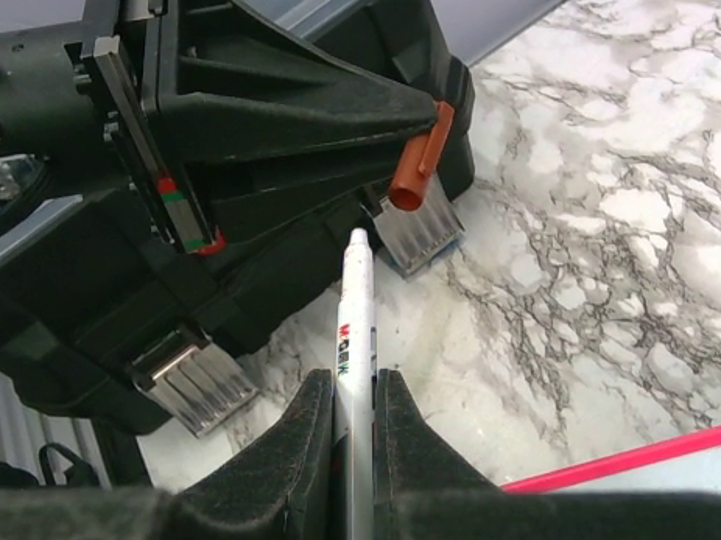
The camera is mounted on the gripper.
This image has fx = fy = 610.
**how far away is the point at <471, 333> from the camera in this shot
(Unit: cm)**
47.8 cm

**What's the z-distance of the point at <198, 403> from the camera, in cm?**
48.8 cm

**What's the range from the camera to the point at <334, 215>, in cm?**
46.6 cm

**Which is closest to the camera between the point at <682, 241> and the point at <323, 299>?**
The point at <682, 241>

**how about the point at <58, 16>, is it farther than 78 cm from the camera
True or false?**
False

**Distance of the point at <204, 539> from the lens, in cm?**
3.4 cm

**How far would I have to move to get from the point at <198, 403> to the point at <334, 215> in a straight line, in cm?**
18.5 cm

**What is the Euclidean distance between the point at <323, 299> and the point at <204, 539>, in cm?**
52.0 cm

